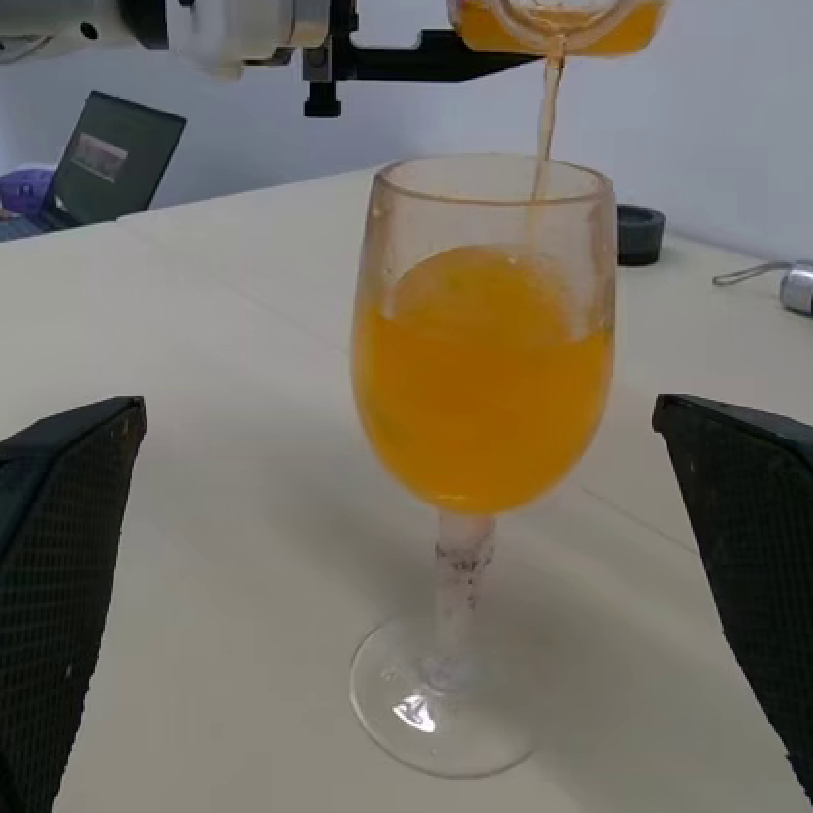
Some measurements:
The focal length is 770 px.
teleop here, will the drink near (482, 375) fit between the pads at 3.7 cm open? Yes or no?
no
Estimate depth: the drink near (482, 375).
It's roughly 17.7 cm from the lens.
